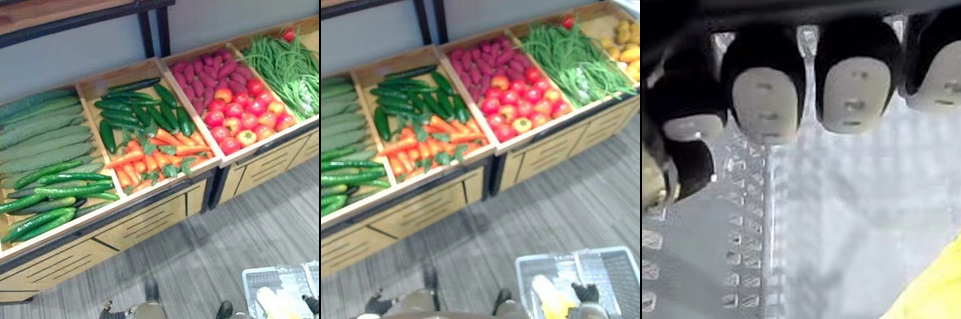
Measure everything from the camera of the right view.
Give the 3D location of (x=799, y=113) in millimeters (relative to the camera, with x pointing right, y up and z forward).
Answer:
(0, 10, 96)

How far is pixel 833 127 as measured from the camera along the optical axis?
10.0 cm

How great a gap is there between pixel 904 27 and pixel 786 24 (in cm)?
2.5

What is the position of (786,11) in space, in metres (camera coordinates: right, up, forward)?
(-0.003, 0.025, 0.077)

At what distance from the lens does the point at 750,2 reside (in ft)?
0.245

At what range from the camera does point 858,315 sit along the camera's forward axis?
33.4cm

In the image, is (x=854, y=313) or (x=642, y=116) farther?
(x=854, y=313)

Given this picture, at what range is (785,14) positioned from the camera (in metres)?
0.077

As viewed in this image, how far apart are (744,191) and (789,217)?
5.3cm

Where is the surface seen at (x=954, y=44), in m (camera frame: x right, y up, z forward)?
(0.027, 0.020, 0.082)

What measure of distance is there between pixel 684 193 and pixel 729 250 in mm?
201

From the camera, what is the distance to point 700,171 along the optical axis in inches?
4.30

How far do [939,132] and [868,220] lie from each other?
88 millimetres

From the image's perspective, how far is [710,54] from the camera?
9.4 centimetres

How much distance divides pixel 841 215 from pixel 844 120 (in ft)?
0.883

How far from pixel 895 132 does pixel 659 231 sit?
0.214 m

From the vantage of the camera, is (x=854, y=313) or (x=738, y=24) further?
(x=854, y=313)

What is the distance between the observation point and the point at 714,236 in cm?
28.5

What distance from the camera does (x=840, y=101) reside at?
0.298 feet

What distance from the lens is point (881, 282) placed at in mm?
338
